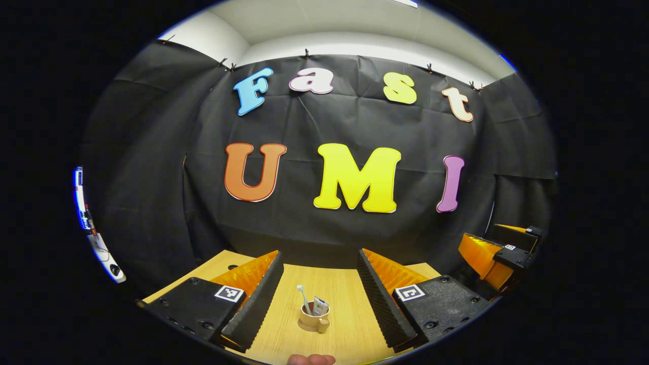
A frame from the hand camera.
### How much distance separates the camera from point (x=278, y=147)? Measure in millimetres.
The depth is 632 mm.

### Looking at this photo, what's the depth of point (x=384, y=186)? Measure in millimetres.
Its depth is about 633 mm.

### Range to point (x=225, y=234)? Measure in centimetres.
62.9 cm or so.

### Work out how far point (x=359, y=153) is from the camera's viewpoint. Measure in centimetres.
Looks like 62.9 cm.

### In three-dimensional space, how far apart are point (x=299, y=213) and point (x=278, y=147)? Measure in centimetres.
Roughly 31.6 cm in a straight line.

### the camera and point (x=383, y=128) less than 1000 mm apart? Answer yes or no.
Yes

